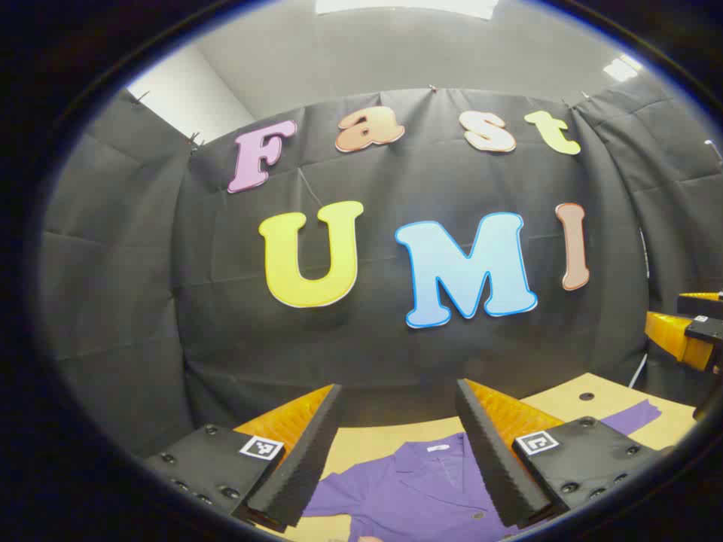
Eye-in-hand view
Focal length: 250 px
> The tan wooden counter seen at <381, 436> is how far from the camera? Reply in plain English.
I'd estimate 0.564m.
> What's the camera depth reading for pixel <519, 311>? Reply in plain English.
Looks like 0.607m.
> how far away is pixel <209, 366> from the camera in this shot
Reply in plain English.
The camera is 0.763m from pixel <209, 366>.
